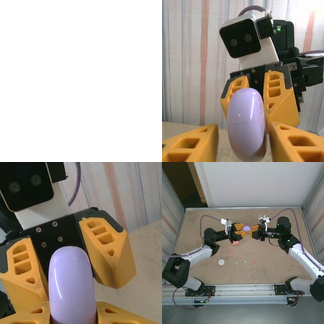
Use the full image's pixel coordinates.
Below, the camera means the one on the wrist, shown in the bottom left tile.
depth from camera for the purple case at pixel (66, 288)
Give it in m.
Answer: About 0.073 m.
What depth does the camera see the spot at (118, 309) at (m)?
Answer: Estimated at 0.082 m.
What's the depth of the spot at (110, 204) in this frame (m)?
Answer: The spot at (110, 204) sits about 0.777 m away.
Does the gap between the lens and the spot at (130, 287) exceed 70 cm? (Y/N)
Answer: N.
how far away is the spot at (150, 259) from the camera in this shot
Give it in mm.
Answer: It's roughly 600 mm from the lens.
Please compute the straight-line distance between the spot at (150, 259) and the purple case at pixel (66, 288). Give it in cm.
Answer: It comes to 57.9 cm.
